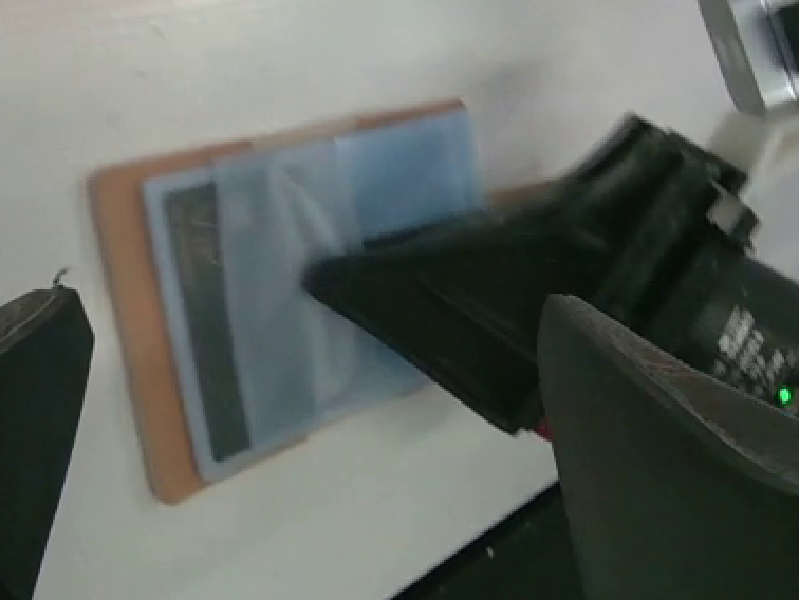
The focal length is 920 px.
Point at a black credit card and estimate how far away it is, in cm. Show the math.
Location: (191, 205)
Opposite edges: (188, 188), (224, 458)
Size in pixels = √((224 - 188)² + (458 - 188)²) = 272 px
Physical size ≈ 8.7 cm
Depth = focal length × physical size / size in pixels = 920 × 8.7 / 272 = 29.4 cm
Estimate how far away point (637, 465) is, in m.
0.098
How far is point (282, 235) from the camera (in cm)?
30.8
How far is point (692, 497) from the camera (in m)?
0.082
